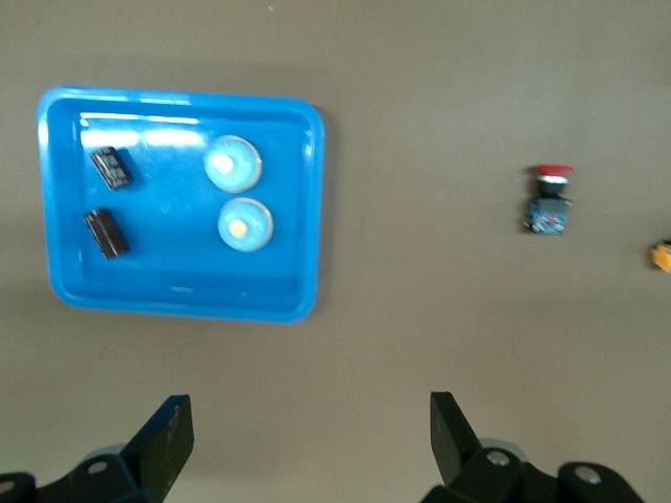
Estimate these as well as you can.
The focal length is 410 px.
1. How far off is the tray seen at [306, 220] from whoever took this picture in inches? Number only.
18.7
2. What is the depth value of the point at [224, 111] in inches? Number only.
18.2
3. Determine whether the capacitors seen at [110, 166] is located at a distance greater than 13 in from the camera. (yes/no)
Yes.
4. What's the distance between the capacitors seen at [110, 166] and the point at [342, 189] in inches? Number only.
10.7
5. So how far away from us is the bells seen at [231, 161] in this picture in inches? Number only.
17.7
